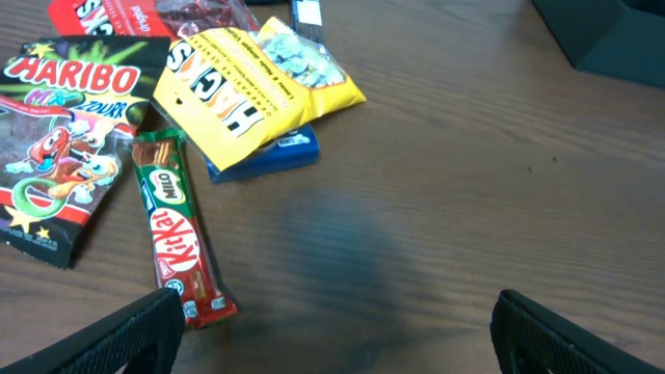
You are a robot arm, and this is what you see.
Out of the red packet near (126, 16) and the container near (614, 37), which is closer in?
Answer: The red packet is closer.
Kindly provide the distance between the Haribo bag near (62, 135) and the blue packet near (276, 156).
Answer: Just about 13cm.
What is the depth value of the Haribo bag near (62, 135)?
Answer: Approximately 21cm.
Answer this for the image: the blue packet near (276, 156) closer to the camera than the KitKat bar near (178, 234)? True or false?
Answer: False
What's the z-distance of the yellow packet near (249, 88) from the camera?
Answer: I'd estimate 22cm.
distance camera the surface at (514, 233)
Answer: That's 26cm.
